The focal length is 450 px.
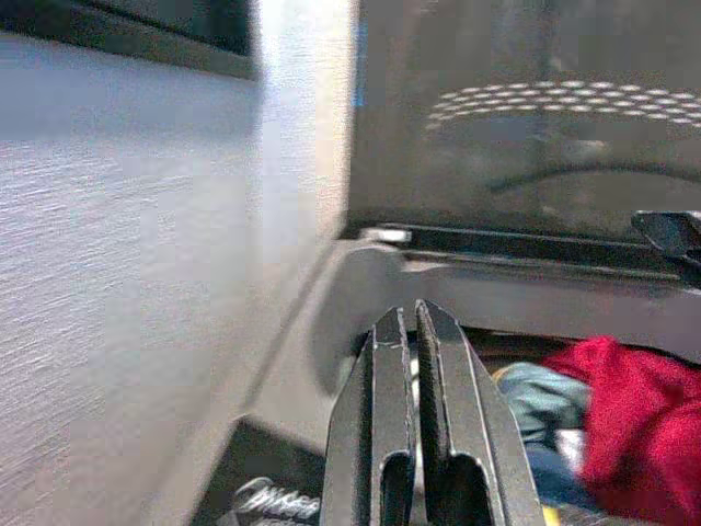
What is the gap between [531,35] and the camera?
1.286 ft

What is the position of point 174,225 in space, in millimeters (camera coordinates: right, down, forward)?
(-198, -41, 491)

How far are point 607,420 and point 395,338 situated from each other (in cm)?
28.9

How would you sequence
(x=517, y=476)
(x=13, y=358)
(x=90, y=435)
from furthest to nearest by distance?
(x=90, y=435) → (x=13, y=358) → (x=517, y=476)

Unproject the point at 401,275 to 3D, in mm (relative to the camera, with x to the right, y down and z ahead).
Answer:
(46, 13, 440)

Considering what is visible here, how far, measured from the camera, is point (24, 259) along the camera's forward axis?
0.322 metres

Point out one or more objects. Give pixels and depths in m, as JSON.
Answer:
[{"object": "red garment", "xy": [635, 421], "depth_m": 0.297}]

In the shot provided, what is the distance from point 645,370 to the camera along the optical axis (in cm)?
34.6

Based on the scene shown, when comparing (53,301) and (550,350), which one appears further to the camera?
(550,350)

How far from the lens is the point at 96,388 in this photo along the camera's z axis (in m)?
0.394

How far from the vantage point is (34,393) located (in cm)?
33.6

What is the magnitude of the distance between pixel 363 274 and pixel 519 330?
0.175 metres

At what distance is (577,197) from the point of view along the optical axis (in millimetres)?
437

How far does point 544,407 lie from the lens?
1.098ft

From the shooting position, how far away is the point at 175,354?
49.4 centimetres

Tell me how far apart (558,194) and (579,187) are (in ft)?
0.069

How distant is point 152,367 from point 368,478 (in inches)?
17.88

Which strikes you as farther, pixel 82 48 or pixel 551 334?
pixel 551 334
